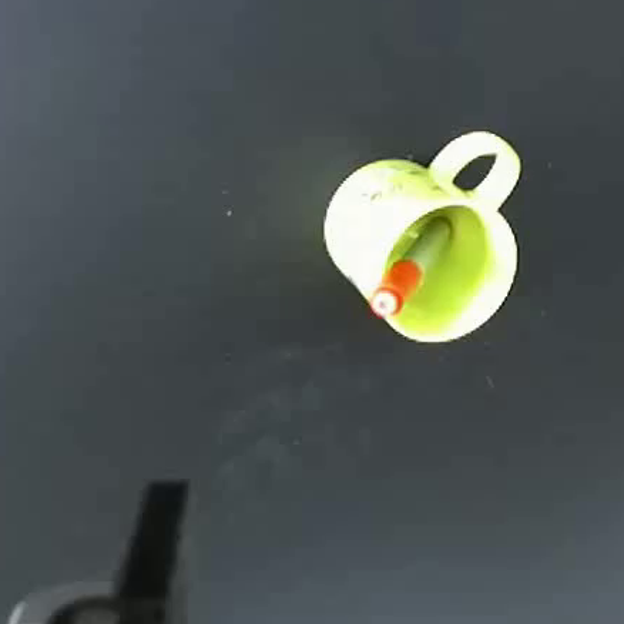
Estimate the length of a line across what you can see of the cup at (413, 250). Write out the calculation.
Real span ≈ 10.3 cm
Endpoints: (341, 272), (507, 223)
Span in pixels = √((507 − 341)² + (272 − 223)²) = 173 px
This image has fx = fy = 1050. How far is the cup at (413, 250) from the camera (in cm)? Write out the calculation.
Distance from the camera = focal length × real span / span in pixels = 1050 × 10.3 / 173 = 62.5 cm
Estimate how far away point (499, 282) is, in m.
0.61
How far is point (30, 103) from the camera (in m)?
0.58
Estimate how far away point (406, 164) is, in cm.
65.0
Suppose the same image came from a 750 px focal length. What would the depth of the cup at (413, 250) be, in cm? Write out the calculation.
Distance from the camera = focal length × real span / span in pixels = 750 × 10.3 / 173 = 44.7 cm
